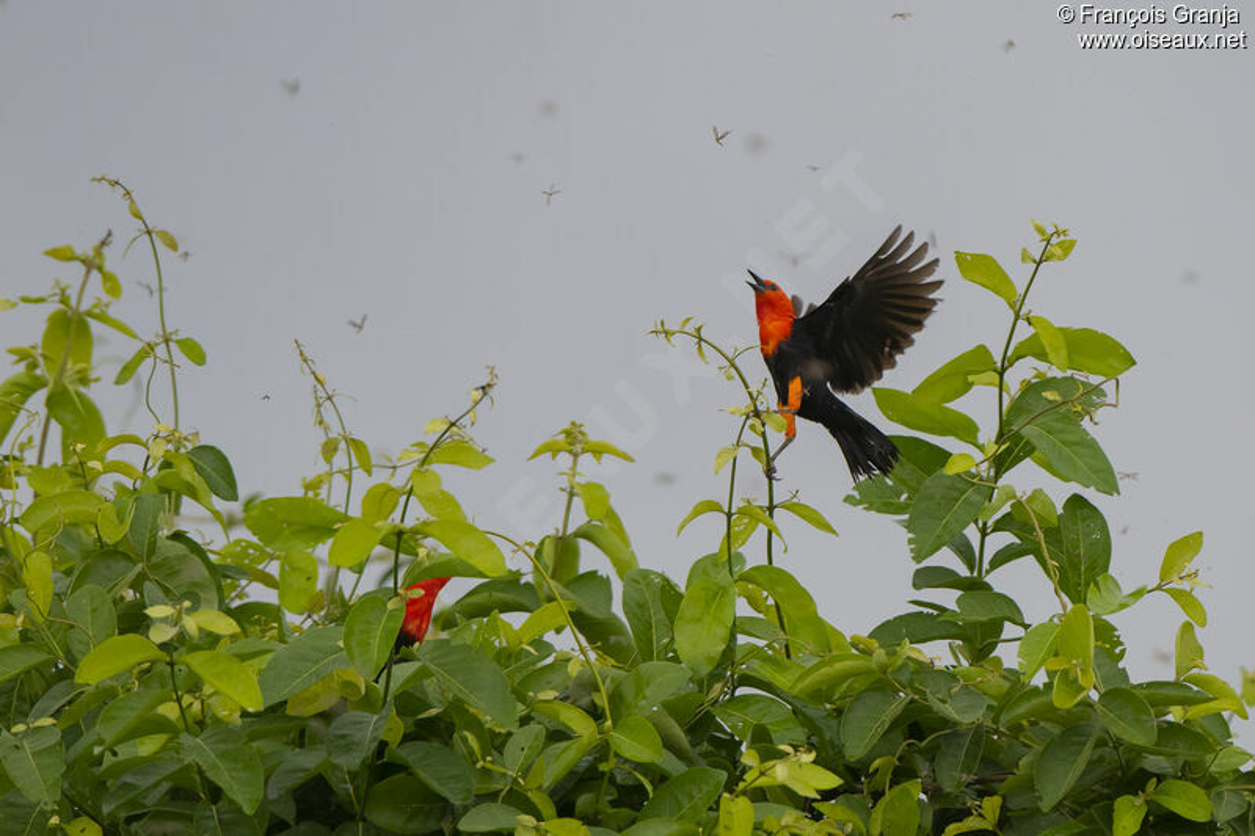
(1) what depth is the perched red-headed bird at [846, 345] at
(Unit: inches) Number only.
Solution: 80.2
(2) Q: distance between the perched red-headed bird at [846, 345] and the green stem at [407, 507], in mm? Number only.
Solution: 735
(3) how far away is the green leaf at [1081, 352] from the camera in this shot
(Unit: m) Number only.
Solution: 1.581
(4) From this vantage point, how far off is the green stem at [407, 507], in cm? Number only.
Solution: 143.1
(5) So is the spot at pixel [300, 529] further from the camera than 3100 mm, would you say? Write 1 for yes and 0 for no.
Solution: 0
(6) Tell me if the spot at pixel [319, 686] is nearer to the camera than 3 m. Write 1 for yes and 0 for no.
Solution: 1
